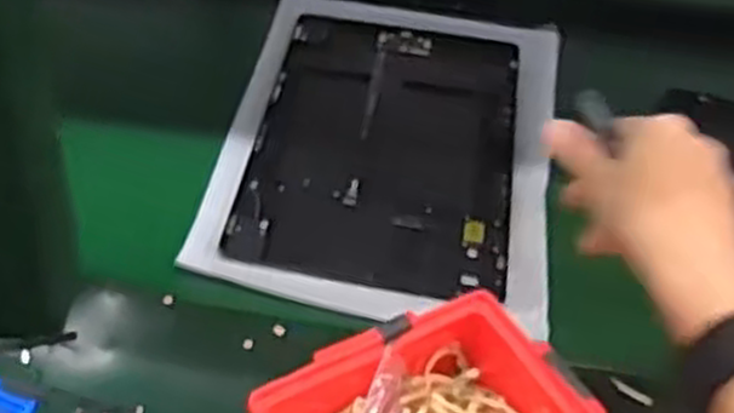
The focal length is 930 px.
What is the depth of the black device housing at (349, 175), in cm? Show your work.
Opposite edges: (223, 229), (509, 227)
True span ≈ 18.0 cm
Span in the image = √((509 − 223)² + (229 − 227)²) = 286 px
Distance from the camera = focal length × true span / span in the image = 930 × 18.0 / 286 = 58.5 cm
